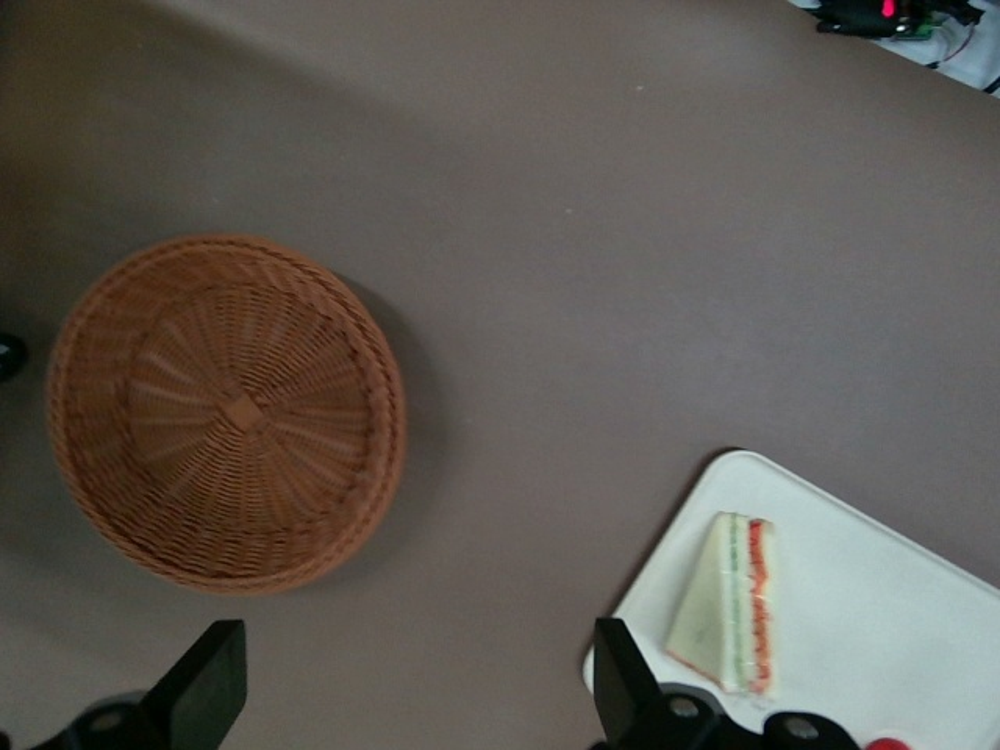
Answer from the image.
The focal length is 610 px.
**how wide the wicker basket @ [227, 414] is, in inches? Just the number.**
11.4

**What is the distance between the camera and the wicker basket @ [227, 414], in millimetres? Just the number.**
514

